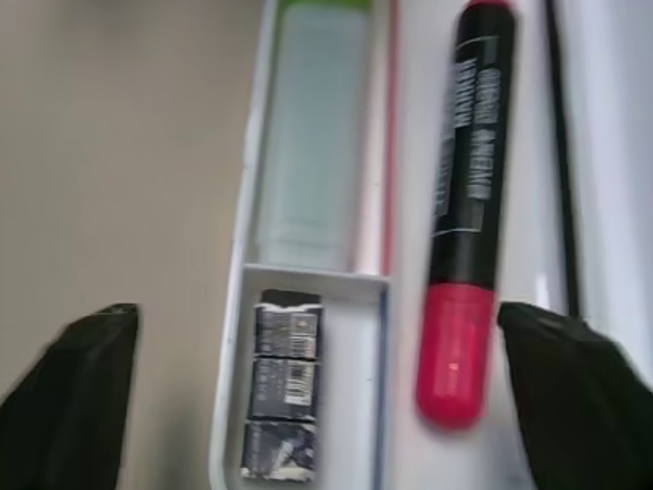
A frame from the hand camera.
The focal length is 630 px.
Is the point at (519,332) or the small silver clip near (288,384) the nearer one? the point at (519,332)
Does the camera see the point at (302,192) from a shorter distance than the point at (636,484)? Write 1 for yes and 0 for no. 0
Estimate the camera's range to the point at (574,468). Answer in meters. 0.09 m
Give the depth of the point at (5,162) relative to the camera. Answer in meters. 0.17 m
Is the point at (269,188) out past 0.4 m from the camera? Write 1 for yes and 0 for no. 0
Give the depth of the point at (144,429) relative to the camera. Answer in meters. 0.15 m
Taking depth into account, what's the distance between the point at (519,332) and the point at (636,484) in meters? 0.04 m
Not the pixel distance, the real one: how far is the point at (574,468) from the small silver clip near (288,384) in meters? 0.06 m
